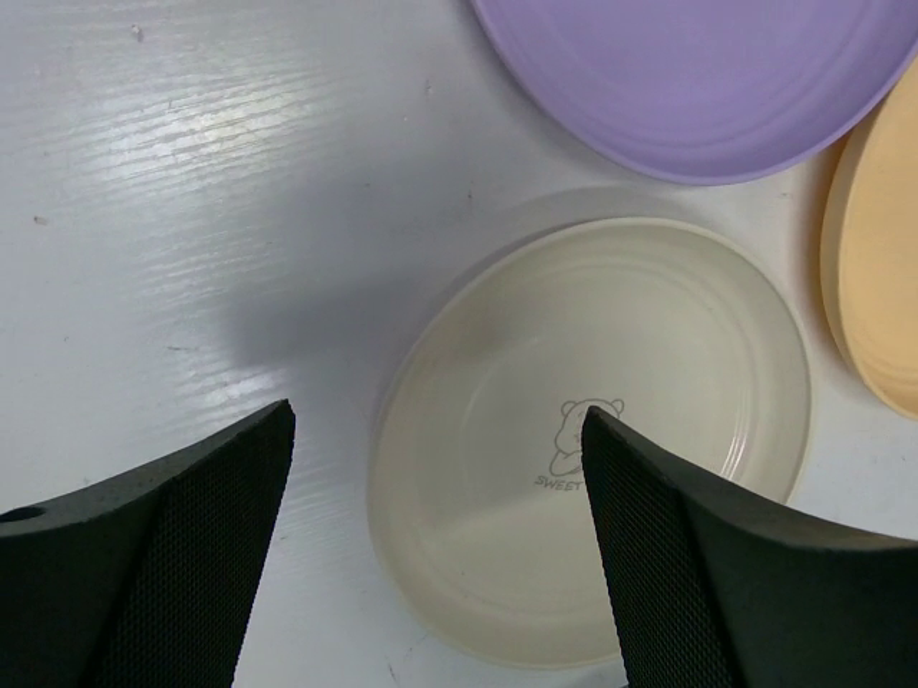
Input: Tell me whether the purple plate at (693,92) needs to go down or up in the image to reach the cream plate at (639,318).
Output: Down.
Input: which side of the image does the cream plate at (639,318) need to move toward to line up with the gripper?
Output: Left.
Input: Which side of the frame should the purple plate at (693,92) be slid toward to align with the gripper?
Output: Left.
